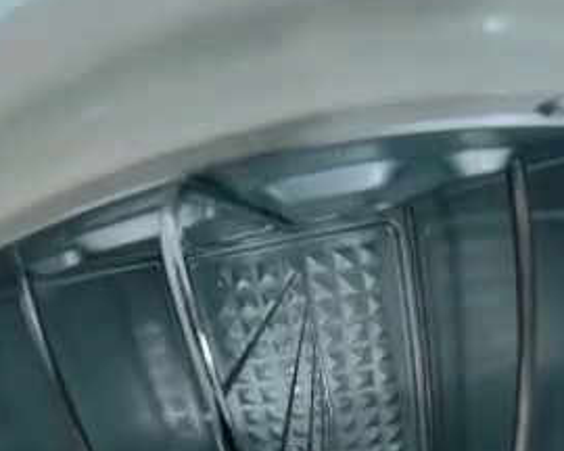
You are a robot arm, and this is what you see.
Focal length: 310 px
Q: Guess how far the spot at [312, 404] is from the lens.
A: Around 11.0 inches.
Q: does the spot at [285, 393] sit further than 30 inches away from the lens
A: No
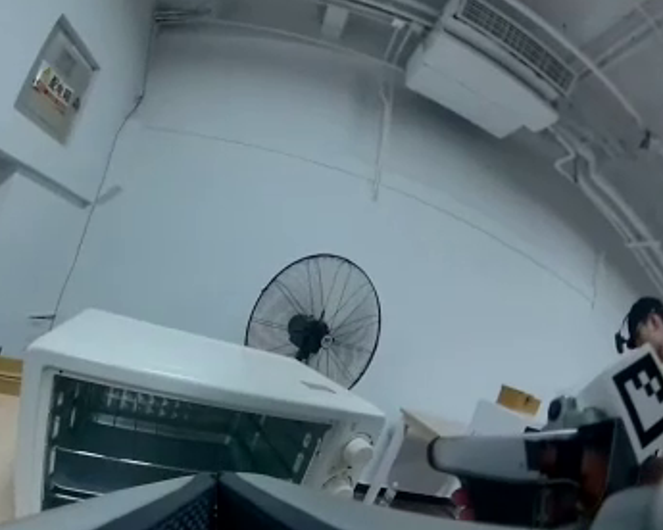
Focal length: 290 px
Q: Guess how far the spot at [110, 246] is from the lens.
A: Around 60.1 inches.
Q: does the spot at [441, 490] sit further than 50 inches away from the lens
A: Yes
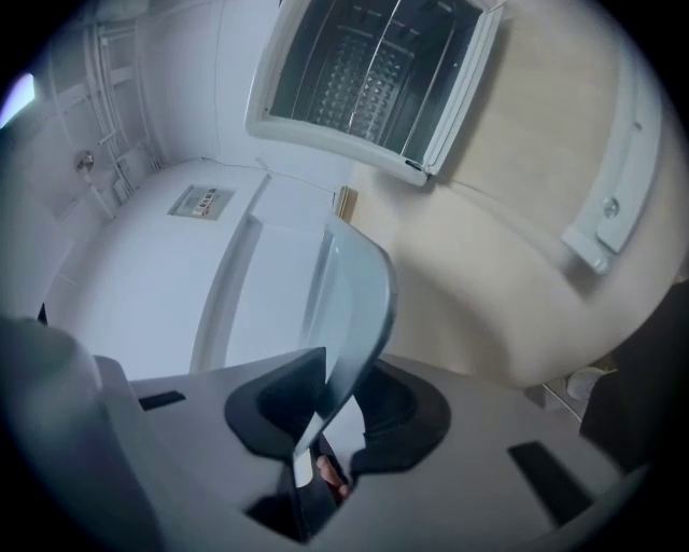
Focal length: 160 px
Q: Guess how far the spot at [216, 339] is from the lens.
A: Around 35.6 inches.
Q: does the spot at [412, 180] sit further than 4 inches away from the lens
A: Yes
